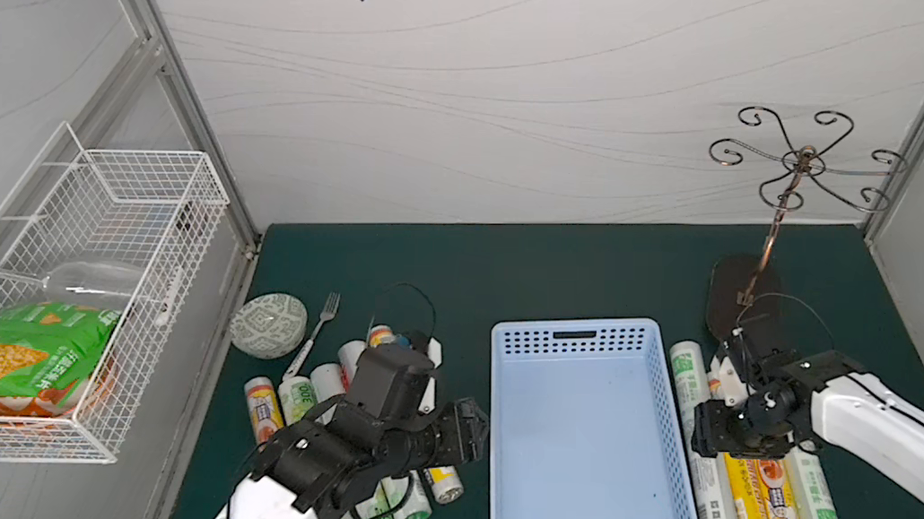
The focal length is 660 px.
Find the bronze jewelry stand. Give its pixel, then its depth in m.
(745, 288), 1.096 m
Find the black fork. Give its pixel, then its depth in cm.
(334, 300), 111.4 cm
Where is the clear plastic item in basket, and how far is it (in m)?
(94, 283), 0.637 m
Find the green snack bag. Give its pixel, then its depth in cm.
(30, 358), 55.0 cm
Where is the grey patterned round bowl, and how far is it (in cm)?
(264, 326), 106.4 cm
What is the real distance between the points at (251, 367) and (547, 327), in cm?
47.4
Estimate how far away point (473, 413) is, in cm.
69.7
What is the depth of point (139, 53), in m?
0.912
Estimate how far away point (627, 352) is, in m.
1.046
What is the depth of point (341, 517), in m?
0.530
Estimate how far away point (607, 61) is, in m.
0.997
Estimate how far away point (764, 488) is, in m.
0.888
